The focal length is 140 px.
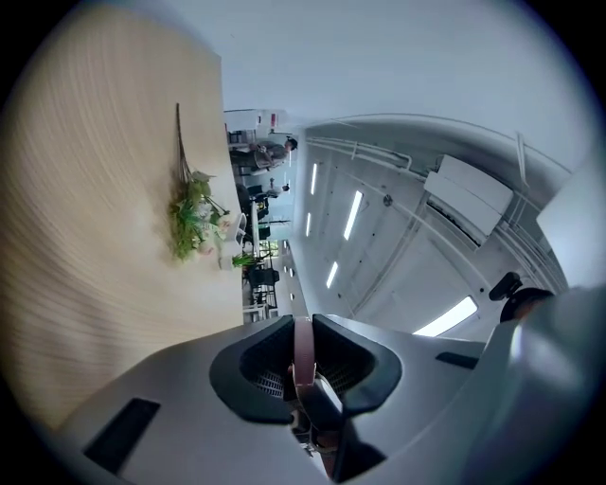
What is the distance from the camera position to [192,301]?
262mm

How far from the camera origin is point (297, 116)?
210.9cm

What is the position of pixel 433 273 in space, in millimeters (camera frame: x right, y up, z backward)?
(2260, -486, -1936)

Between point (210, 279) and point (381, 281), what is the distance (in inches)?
137.49

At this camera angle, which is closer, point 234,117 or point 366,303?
point 234,117

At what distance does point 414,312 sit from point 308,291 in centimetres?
346.6

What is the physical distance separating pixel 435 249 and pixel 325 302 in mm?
4262

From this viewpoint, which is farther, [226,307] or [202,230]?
[226,307]

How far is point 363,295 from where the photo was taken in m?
3.975

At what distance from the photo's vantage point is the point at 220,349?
2.08 inches

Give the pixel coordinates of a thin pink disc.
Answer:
(304, 355)

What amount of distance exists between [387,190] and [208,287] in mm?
3526

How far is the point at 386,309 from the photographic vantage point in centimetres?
299.8

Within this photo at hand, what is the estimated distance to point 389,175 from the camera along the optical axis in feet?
8.730

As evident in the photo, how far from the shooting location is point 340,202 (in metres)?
4.680

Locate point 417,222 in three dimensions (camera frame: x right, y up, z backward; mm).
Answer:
(1970, 393, -2052)

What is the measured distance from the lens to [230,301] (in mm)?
547

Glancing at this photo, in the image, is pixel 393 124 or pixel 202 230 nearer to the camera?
pixel 202 230
